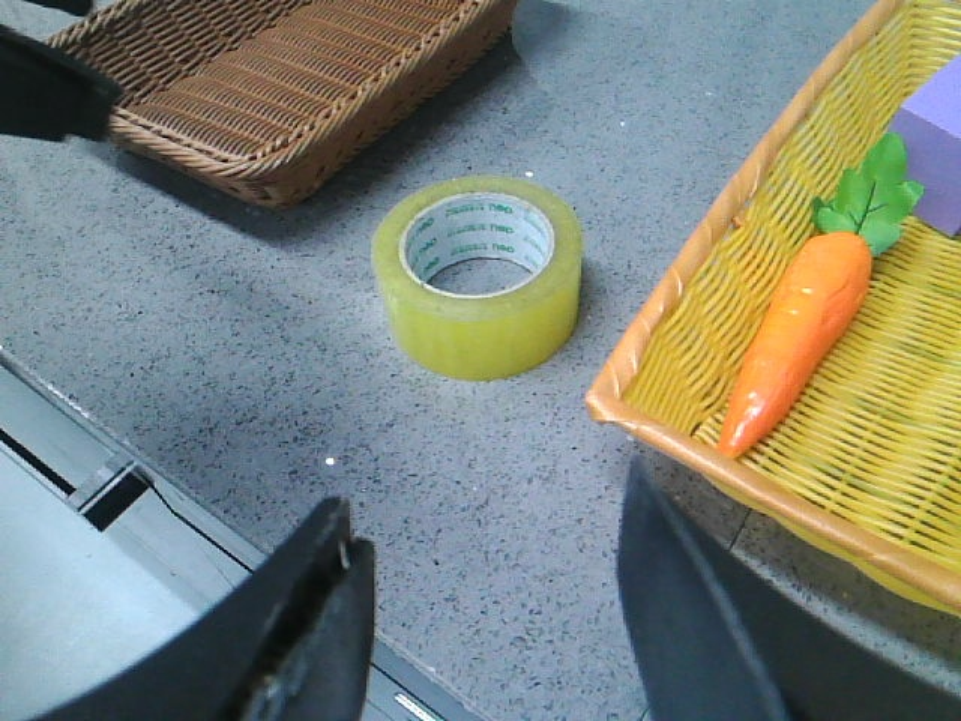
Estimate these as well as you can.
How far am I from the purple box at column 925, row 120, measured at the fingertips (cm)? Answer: It measures 37.6 cm.
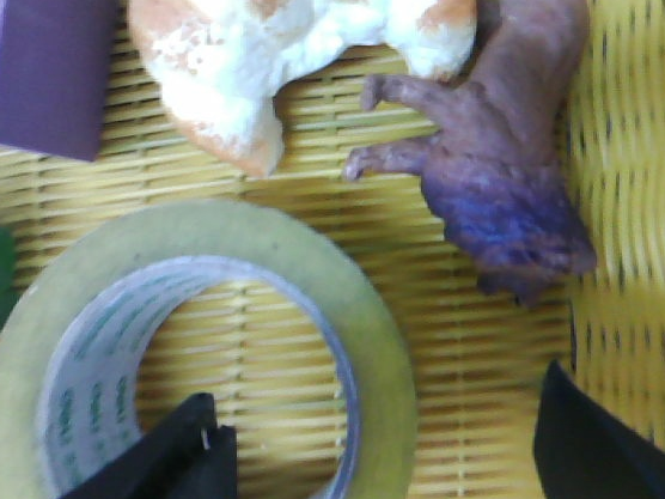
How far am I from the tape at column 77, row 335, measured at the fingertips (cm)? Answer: It measures 8.7 cm.
